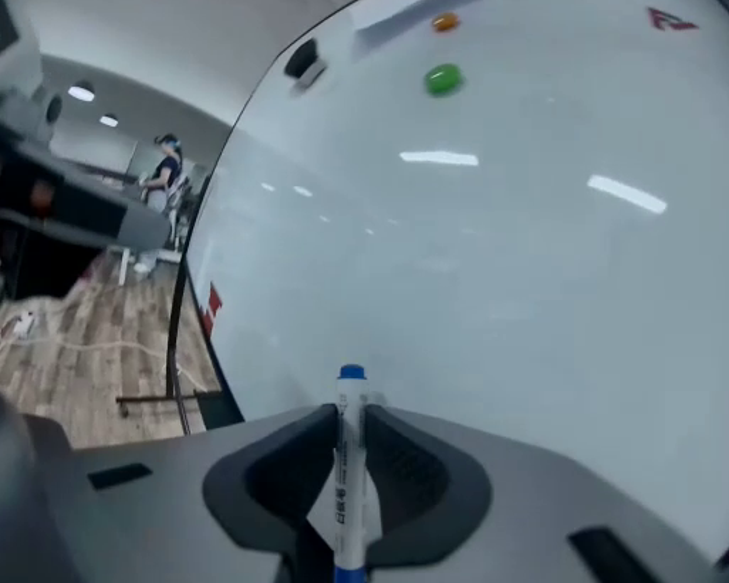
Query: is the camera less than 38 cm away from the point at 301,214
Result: yes
